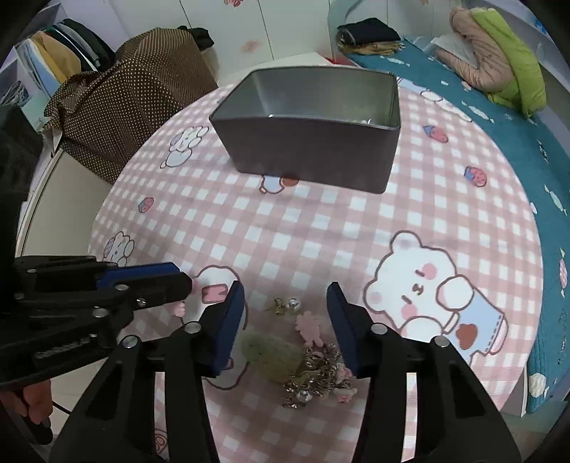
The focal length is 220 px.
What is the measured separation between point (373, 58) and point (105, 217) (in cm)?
124.0

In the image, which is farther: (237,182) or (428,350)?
(237,182)

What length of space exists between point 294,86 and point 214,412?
11.86 inches

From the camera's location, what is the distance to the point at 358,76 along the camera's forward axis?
0.157 meters

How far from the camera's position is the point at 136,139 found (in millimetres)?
569

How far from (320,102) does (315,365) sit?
0.235 m

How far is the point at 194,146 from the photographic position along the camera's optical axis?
249 mm

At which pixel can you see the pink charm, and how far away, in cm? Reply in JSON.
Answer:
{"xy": [310, 326], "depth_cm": 13.4}

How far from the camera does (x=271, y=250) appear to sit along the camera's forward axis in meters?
0.166

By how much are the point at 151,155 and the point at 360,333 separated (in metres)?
0.336

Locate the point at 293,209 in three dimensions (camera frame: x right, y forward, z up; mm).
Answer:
(7, 178, 18)

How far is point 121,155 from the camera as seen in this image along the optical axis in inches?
24.34

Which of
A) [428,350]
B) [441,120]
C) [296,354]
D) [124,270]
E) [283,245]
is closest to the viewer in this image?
[428,350]

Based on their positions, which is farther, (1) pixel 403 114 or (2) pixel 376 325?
(1) pixel 403 114

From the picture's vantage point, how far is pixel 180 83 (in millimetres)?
567

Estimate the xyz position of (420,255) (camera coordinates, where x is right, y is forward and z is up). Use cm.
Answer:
(9.9, 13.9, -1.8)

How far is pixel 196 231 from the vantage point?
0.189 metres

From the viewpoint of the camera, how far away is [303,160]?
0.164m
